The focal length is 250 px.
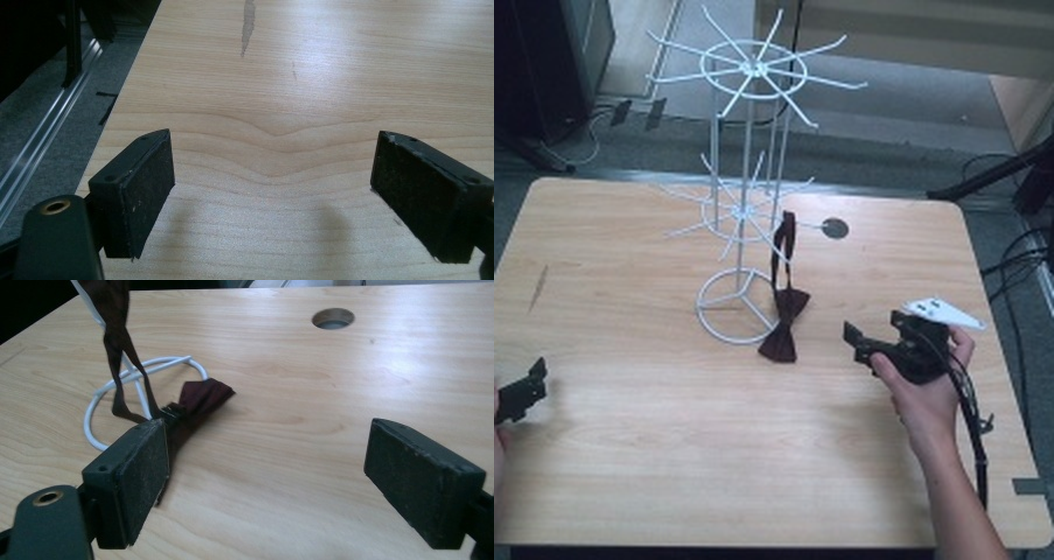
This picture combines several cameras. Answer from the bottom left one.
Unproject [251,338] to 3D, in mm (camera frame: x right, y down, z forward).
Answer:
(6, -100, 312)

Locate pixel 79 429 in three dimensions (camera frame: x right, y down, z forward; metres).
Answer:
(-0.174, 0.011, 0.262)

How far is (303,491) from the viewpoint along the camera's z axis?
176mm

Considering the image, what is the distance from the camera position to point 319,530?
15.8cm

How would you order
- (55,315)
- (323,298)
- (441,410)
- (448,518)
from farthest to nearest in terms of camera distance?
(55,315)
(323,298)
(441,410)
(448,518)

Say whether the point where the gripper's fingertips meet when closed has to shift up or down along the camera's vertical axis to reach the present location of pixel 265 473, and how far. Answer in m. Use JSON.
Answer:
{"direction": "down", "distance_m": 0.034}

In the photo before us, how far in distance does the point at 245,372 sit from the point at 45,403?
0.806ft

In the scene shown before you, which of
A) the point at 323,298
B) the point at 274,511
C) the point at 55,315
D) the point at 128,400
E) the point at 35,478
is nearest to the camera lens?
the point at 274,511

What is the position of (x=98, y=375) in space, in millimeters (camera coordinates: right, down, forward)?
(-189, -57, 322)

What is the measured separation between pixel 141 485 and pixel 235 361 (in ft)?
0.748

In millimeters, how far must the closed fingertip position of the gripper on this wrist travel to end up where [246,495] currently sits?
85

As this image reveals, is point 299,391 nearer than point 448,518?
No

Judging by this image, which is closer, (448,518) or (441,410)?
(448,518)

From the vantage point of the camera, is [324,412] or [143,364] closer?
[324,412]

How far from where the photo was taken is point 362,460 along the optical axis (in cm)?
18.3

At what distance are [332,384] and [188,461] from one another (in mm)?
148

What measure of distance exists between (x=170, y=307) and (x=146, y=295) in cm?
9.3

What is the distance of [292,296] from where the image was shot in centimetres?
36.1

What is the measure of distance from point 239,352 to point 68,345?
29.1 centimetres

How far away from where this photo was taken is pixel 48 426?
0.276 metres

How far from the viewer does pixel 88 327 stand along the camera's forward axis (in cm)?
42.9

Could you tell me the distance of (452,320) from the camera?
0.262m

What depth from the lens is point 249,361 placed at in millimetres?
282

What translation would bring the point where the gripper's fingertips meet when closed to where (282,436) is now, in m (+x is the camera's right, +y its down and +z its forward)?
(0.021, 0.008, 0.096)

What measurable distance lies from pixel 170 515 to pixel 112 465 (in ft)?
0.438

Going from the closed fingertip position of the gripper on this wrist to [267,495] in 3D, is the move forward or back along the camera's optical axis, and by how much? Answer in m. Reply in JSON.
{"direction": "forward", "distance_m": 0.067}

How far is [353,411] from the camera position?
0.695 feet
